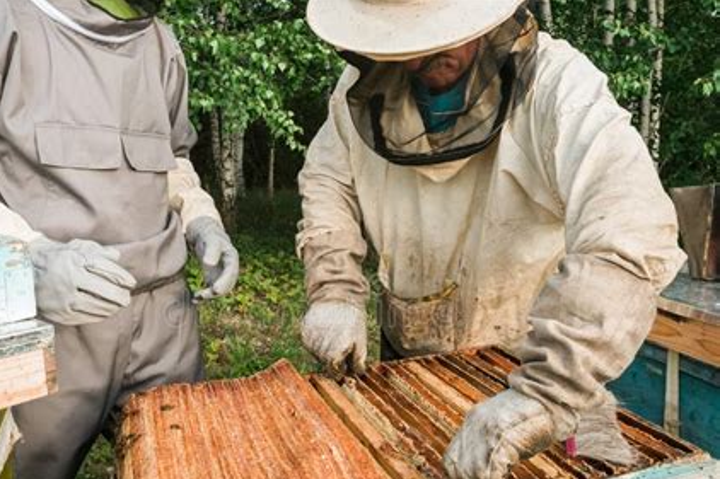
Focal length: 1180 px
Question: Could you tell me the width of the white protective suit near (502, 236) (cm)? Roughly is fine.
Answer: 62 cm.

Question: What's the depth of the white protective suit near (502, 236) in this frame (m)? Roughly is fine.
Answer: 1.98 m.

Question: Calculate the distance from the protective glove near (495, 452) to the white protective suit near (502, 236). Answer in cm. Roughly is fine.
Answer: 57 cm.

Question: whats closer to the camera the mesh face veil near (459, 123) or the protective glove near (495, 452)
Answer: The protective glove.

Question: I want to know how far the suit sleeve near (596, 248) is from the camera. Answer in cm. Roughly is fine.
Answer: 159 cm.

